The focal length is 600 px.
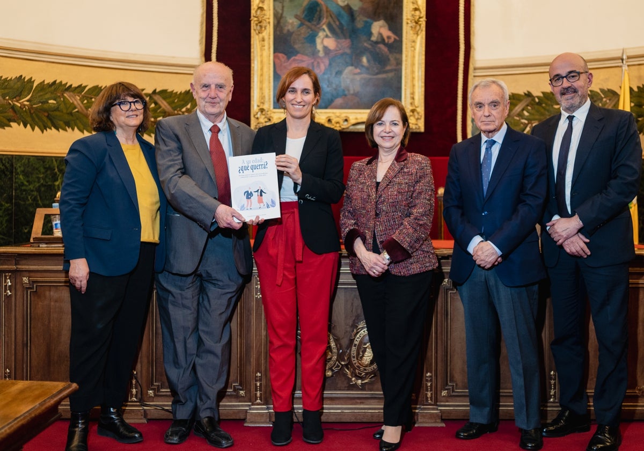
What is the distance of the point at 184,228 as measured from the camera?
111 inches

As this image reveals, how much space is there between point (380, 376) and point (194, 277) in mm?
1002

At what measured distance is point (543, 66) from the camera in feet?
18.3

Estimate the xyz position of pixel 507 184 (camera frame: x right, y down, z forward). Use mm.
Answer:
(854, -189, 2764)

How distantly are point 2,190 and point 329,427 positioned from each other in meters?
3.53

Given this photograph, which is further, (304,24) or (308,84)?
(304,24)

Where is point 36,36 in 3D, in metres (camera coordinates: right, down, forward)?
(-2.47, -1.64, 5.21)

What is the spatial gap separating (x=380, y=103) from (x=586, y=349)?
1.70m

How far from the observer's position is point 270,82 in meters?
5.71

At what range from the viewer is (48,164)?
517 centimetres

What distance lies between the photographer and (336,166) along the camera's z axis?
288cm

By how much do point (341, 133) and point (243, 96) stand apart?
3.27ft

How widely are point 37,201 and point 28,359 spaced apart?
2.37 m

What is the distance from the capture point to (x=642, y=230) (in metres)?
5.04

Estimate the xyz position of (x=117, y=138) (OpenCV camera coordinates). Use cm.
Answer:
(-98, -42, 290)

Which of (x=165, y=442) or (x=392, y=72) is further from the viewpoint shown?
(x=392, y=72)

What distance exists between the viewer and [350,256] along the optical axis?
2.83 meters

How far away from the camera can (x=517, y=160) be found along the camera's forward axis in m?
2.76

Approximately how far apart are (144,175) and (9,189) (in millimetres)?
2762

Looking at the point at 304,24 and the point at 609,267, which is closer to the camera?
the point at 609,267

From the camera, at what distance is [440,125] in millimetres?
5773
